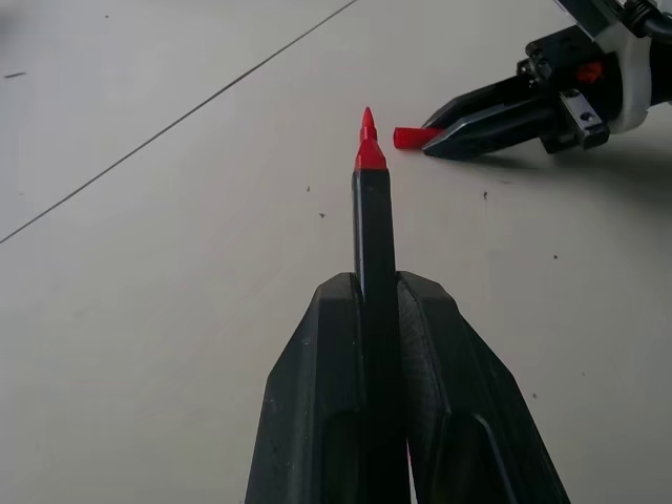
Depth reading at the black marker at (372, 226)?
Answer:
97 millimeters.
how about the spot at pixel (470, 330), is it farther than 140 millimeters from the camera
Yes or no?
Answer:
No.
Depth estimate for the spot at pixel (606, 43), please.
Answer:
194 millimeters.
